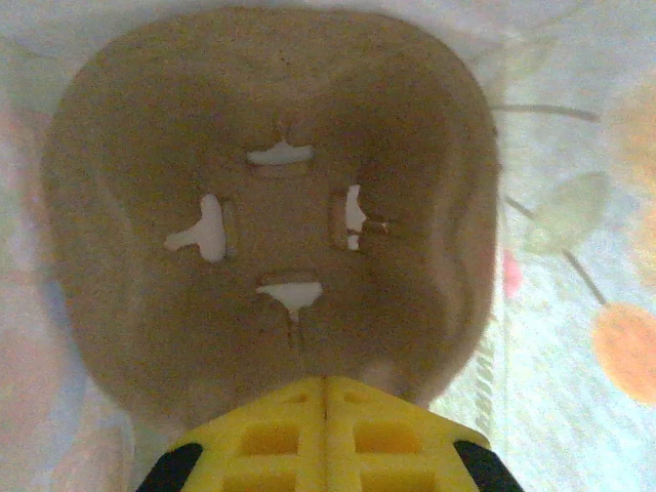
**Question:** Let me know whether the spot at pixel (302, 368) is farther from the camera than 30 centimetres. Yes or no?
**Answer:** no

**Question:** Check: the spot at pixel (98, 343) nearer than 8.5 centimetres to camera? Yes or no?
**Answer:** no

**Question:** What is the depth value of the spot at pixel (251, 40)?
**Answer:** 10.5 centimetres or so.

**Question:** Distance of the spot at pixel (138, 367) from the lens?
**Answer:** It's about 11.5 centimetres away.

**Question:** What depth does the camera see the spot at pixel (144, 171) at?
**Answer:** It's roughly 11.8 centimetres from the lens.

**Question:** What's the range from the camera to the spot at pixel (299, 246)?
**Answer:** Somewhere near 13.8 centimetres.

